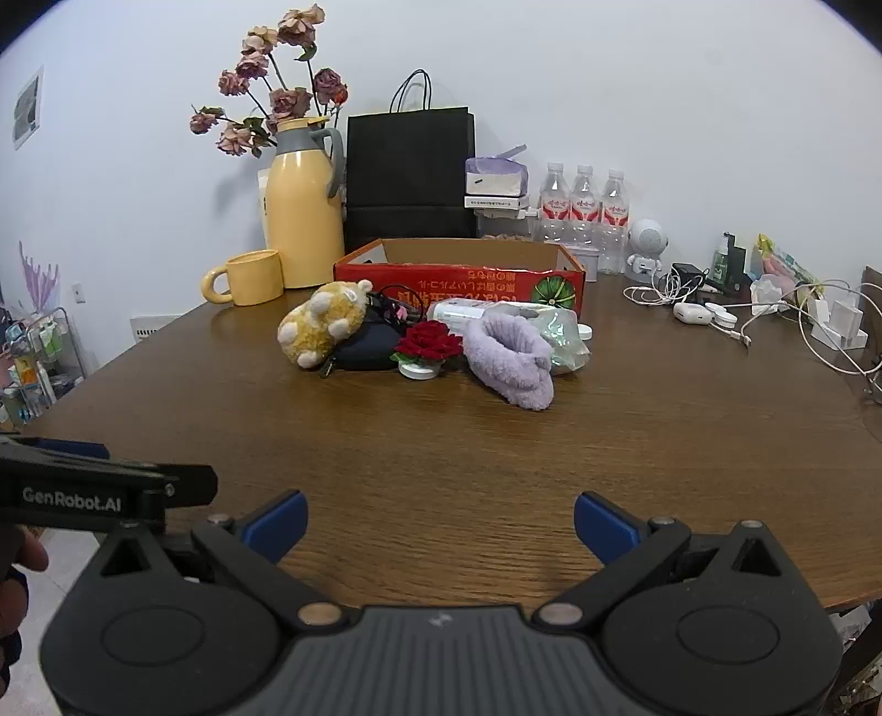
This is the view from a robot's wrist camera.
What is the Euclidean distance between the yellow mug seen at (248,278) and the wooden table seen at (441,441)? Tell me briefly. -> ~47 centimeters
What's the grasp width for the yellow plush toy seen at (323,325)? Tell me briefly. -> Approximately 5 centimeters.
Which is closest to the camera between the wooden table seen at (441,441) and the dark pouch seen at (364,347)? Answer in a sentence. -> The wooden table is closer.
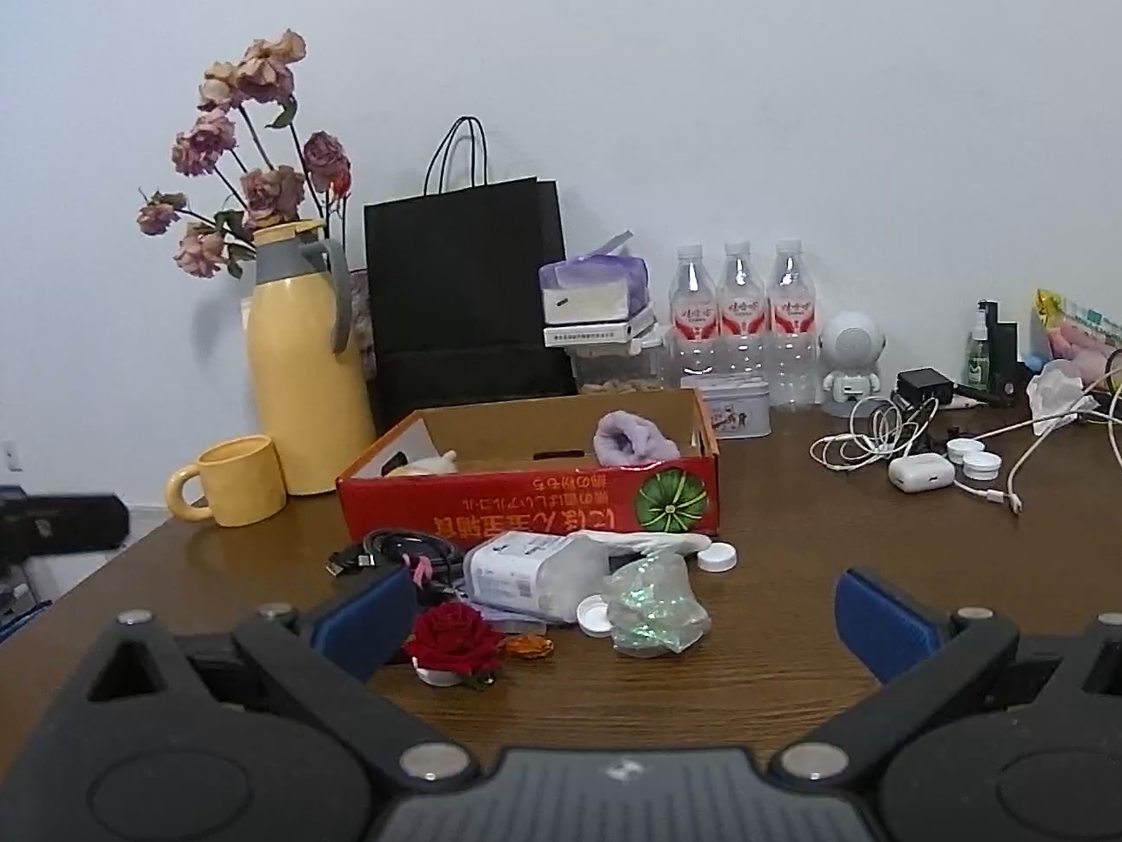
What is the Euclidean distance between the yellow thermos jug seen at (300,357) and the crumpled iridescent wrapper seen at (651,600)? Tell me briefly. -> ~49 centimeters
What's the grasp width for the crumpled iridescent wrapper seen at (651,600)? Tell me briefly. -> Approximately 5 centimeters.
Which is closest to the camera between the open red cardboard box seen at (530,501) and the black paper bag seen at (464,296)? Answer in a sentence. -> The open red cardboard box is closer.
